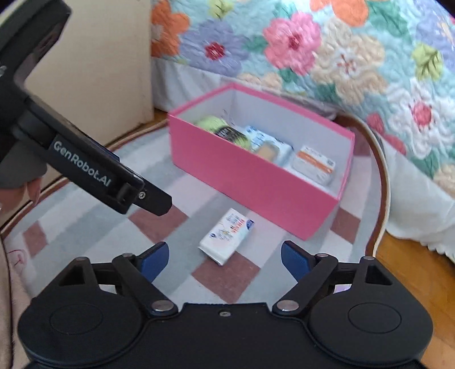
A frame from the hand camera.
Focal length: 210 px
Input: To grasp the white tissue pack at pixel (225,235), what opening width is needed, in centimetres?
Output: About 4.3 cm.
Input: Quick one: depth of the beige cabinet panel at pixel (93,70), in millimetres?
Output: About 284 mm.
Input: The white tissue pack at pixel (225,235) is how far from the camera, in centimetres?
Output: About 28.1 cm.
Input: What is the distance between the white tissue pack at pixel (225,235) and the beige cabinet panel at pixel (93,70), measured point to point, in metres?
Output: About 0.377 m.
